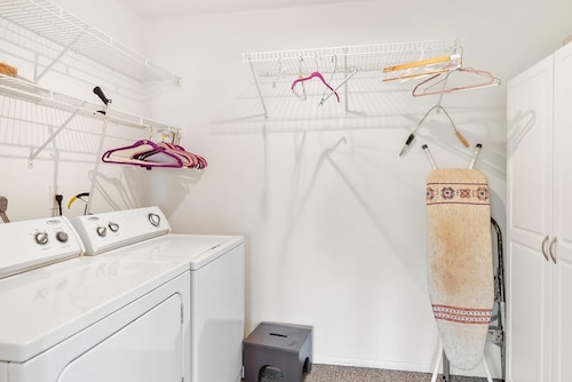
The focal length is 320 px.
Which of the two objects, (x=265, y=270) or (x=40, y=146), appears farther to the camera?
(x=265, y=270)

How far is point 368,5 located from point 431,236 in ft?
5.18

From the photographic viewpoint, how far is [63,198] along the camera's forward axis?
182 centimetres

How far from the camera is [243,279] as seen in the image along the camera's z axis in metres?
2.10

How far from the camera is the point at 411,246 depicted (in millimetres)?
2105

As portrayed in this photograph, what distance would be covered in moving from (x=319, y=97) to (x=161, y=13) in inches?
51.8

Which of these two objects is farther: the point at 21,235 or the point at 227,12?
the point at 227,12

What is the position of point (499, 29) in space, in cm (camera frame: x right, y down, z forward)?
(136, -103, 199)

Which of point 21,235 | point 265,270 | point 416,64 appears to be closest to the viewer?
point 21,235

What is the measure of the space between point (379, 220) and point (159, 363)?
1.51 m

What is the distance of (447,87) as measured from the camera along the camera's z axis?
206 cm

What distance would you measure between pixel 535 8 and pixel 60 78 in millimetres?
2816

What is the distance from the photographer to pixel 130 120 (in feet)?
7.19

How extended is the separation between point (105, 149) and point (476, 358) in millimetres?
2611

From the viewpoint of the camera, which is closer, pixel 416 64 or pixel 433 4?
pixel 416 64

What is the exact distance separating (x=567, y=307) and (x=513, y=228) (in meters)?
0.56

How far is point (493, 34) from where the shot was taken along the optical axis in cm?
200

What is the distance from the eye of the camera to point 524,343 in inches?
66.3

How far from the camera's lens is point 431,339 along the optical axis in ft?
6.79

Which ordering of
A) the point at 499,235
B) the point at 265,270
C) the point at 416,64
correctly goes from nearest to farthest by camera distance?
the point at 416,64
the point at 499,235
the point at 265,270

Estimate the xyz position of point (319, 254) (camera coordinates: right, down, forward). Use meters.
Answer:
(0.24, 0.44, 2.23)

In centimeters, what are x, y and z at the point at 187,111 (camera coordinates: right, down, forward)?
(-73, -59, 243)

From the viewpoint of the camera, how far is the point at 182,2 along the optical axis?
7.41 feet
